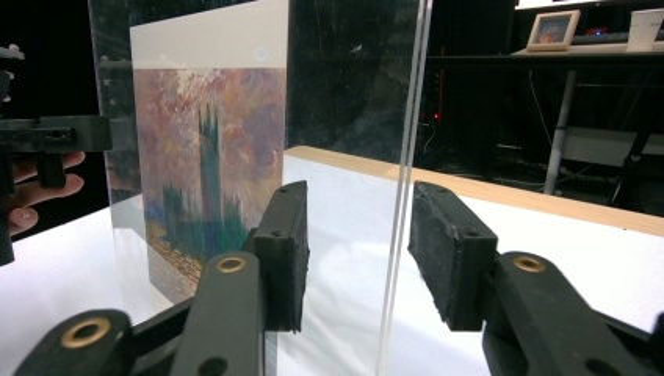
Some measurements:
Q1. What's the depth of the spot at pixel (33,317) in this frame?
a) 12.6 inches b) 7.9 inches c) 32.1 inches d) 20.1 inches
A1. a) 12.6 inches

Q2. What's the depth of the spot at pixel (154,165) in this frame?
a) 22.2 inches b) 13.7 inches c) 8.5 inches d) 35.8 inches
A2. c) 8.5 inches

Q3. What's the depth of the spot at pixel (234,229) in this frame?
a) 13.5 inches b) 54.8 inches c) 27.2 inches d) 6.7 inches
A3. d) 6.7 inches

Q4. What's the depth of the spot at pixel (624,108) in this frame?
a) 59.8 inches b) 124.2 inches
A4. a) 59.8 inches

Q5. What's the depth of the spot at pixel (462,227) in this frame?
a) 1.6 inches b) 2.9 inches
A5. b) 2.9 inches

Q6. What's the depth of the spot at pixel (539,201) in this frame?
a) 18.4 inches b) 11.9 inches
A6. a) 18.4 inches

